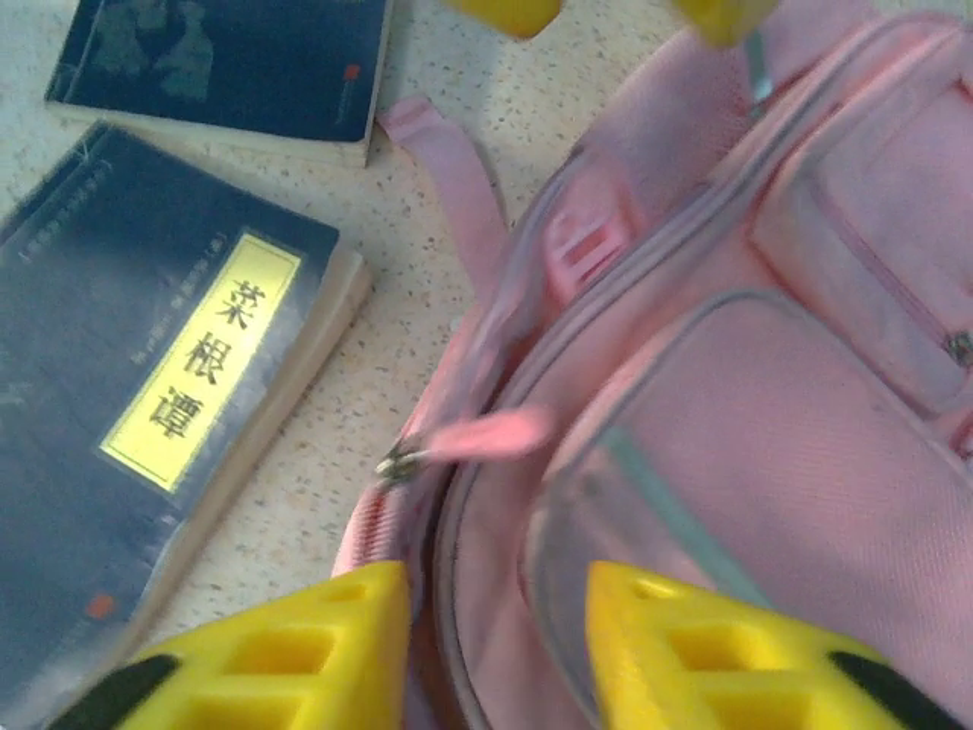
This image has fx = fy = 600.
Prompt: Is the book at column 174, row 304 outside the sphere of radius 10 cm centered on the gripper fingertips? Answer in JSON.
Response: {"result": true}

Prompt: If you use the book as a reference, is the bag at column 701, row 380 on the left or the right in the photo? Answer in JSON.
Response: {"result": "right"}

